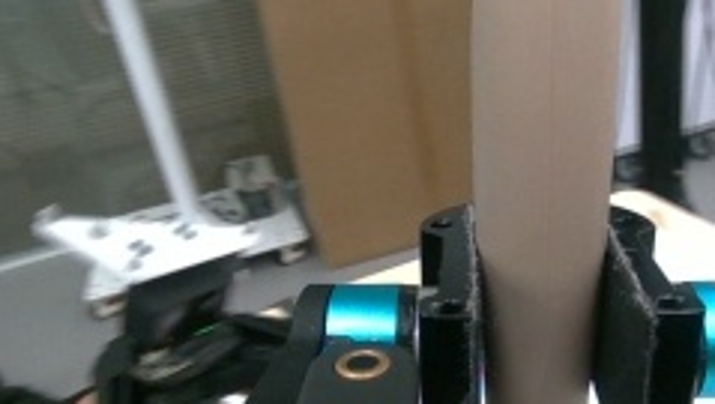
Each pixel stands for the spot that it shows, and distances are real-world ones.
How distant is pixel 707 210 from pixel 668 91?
0.799m

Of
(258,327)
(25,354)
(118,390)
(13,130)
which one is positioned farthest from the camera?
(13,130)

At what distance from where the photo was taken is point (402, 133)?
199.8 cm

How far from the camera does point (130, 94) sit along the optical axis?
2443mm

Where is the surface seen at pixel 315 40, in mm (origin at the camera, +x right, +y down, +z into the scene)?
(-105, -446, 1870)

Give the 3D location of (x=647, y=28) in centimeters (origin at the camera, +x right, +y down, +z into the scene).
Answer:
(63.8, -38.3, 136.6)

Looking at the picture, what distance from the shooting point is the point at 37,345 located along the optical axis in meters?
2.036

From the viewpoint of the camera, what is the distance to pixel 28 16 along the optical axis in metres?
2.283

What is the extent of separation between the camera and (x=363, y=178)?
6.630 feet

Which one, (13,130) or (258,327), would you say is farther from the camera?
(13,130)

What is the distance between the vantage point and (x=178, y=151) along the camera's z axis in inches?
84.08

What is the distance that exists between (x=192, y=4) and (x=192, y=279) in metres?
2.219

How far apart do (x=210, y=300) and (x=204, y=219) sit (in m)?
2.007

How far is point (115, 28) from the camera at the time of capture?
6.436 ft

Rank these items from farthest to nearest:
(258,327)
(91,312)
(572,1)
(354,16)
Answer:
(91,312)
(354,16)
(258,327)
(572,1)

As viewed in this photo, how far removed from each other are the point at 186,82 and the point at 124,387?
7.413ft

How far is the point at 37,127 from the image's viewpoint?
94.37 inches

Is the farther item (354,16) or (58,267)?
(58,267)

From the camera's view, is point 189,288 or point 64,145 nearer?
point 189,288

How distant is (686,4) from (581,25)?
1.506 metres

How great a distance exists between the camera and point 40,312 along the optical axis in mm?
2218

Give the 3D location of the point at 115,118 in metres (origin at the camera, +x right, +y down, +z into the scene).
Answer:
(-0.829, -0.288, 2.456)

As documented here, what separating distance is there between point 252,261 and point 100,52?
87.5 centimetres
